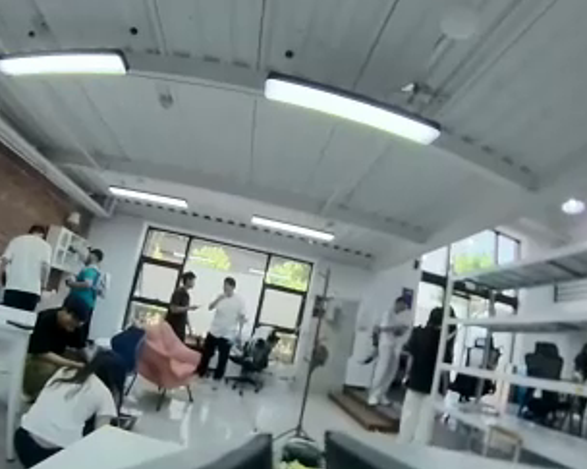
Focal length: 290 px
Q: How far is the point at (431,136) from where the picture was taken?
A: about 192 cm
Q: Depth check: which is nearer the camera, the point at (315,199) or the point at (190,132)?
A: the point at (190,132)
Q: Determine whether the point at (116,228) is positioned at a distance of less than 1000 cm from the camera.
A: yep
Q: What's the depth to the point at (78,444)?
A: about 40 cm
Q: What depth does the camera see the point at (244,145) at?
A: about 313 cm
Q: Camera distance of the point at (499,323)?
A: about 194 cm
